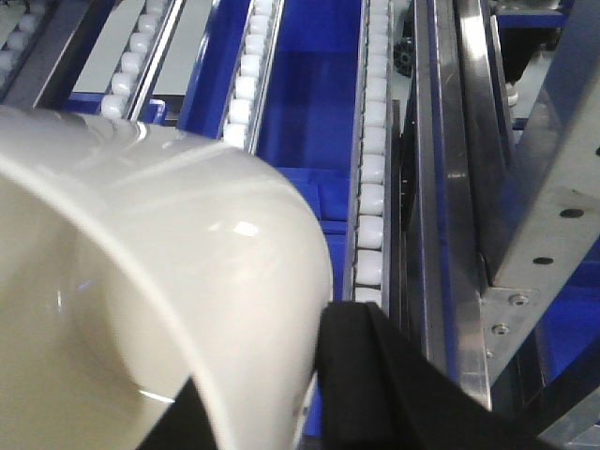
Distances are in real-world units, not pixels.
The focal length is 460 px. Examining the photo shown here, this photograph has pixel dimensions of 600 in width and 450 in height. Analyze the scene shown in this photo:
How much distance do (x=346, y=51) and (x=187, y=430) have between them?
0.989 metres

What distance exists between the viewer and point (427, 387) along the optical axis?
8.0cm

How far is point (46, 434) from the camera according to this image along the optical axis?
5.49 inches

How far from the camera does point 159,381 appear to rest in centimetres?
16.1

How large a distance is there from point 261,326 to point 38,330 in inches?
4.12

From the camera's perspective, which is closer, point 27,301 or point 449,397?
point 449,397

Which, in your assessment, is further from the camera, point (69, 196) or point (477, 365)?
point (477, 365)

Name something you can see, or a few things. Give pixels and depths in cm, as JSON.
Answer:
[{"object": "white bin", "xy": [149, 281], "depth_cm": 6.7}]

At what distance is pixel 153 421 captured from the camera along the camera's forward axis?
0.157 metres

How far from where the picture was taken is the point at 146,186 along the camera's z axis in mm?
81

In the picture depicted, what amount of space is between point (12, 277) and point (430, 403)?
0.127 meters

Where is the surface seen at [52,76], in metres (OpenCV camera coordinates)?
(-0.276, -0.148, 0.520)

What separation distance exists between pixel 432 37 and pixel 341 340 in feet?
1.728

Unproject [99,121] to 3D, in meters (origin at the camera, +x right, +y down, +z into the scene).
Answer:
(-0.047, -0.021, 0.109)

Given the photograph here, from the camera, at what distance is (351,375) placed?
0.083 m

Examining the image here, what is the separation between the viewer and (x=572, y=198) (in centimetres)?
26.1

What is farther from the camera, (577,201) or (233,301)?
(577,201)

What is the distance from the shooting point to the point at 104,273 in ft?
0.515
